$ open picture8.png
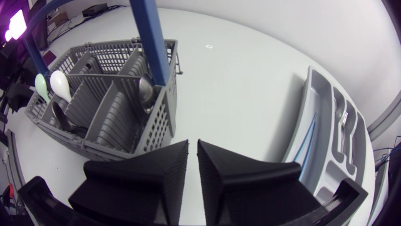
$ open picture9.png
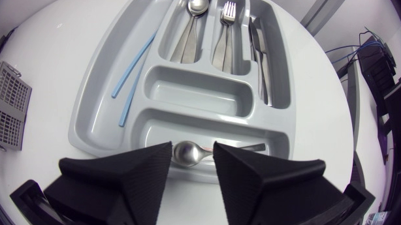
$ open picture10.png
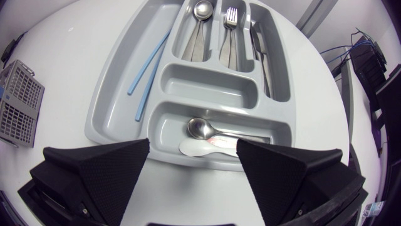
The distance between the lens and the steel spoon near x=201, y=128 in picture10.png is 184 mm.
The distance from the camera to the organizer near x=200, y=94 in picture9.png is 192 mm.
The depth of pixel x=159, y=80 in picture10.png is 167 mm.
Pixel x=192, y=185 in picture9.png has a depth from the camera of 168 mm.
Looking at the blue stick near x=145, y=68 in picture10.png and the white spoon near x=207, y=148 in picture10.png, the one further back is the blue stick.
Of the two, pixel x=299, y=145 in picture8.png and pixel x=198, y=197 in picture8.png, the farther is pixel x=299, y=145 in picture8.png.
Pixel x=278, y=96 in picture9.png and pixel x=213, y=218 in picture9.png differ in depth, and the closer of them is pixel x=213, y=218 in picture9.png.
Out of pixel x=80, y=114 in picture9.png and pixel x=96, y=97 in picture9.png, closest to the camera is pixel x=80, y=114 in picture9.png.
